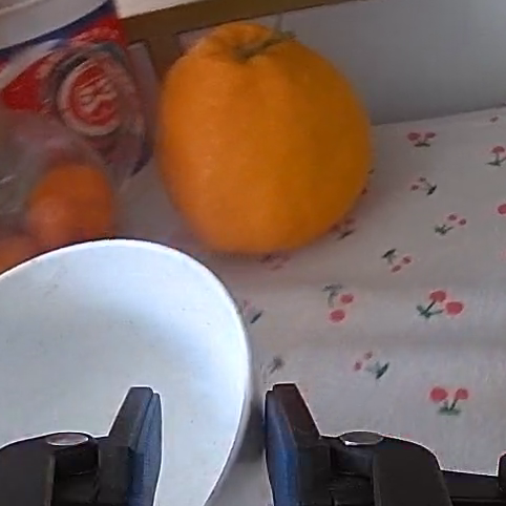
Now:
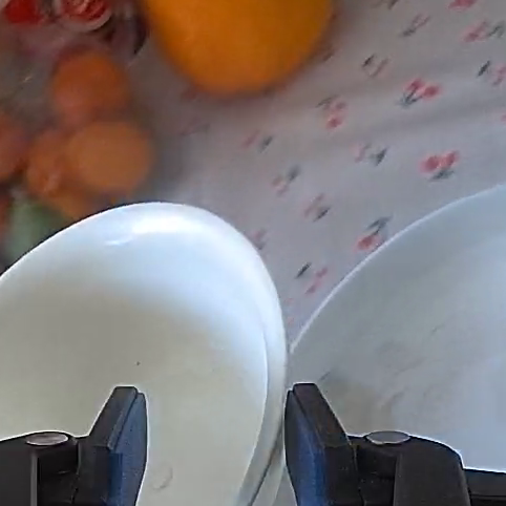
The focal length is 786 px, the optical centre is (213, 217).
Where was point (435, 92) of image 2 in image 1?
[458, 309]
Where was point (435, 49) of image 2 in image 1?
[467, 258]
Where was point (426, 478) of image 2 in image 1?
on the gripper
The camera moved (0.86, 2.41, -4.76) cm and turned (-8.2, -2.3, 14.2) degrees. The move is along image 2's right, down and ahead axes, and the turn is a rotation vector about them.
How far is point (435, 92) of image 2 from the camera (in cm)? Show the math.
In image 1: (458, 309)
Lens distortion: too large to triangulate
Depth ≈ 33.8 cm
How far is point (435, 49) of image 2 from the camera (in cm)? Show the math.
In image 1: (467, 258)
Lens distortion: too large to triangulate
Depth ≈ 35.5 cm
